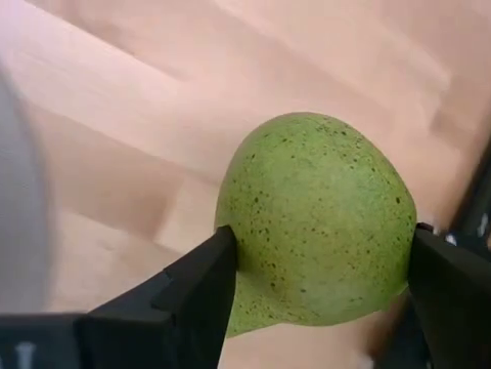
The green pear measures 5.6 cm across.
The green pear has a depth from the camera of 8.9 cm.
